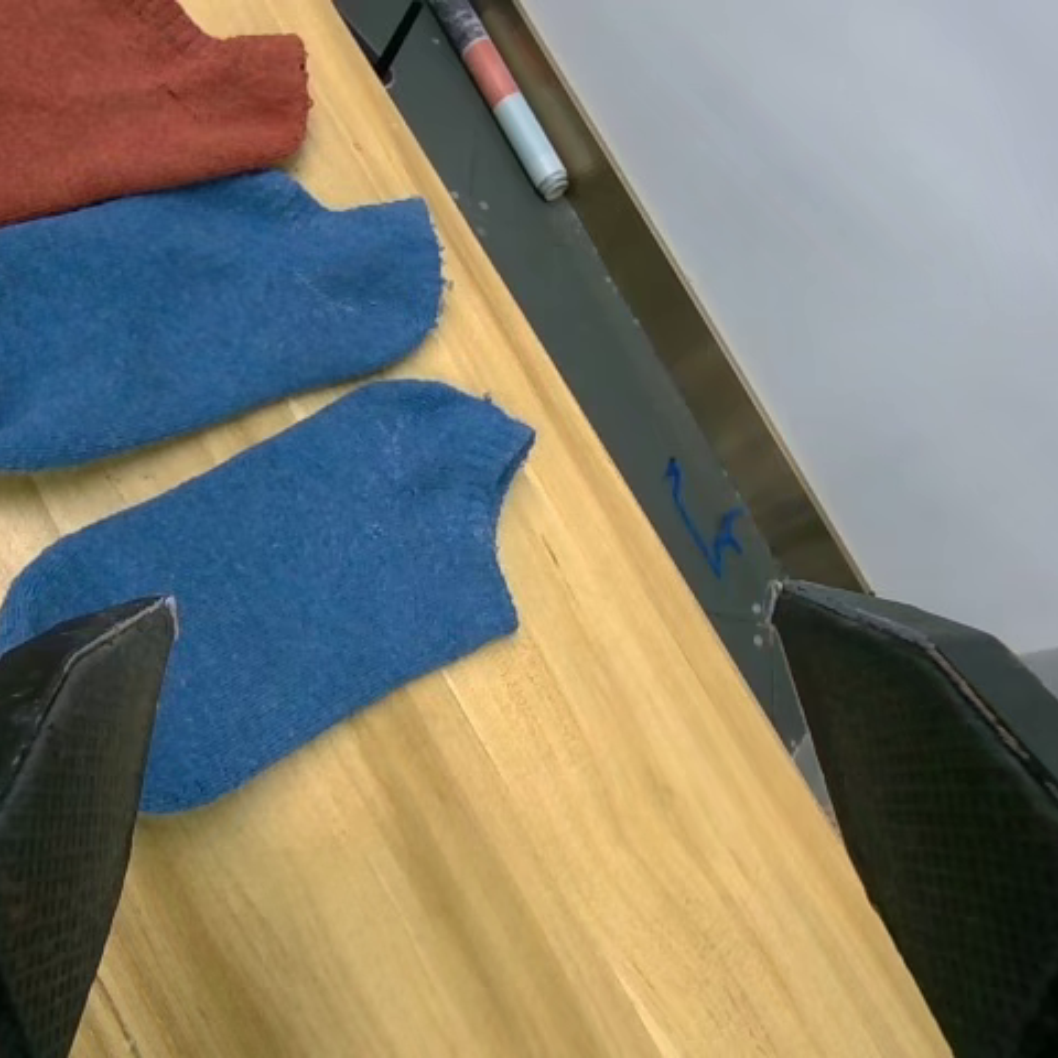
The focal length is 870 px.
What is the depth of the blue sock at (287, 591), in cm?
25.4
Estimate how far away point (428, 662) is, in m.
0.266
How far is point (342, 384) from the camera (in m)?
0.288
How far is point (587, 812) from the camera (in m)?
0.271
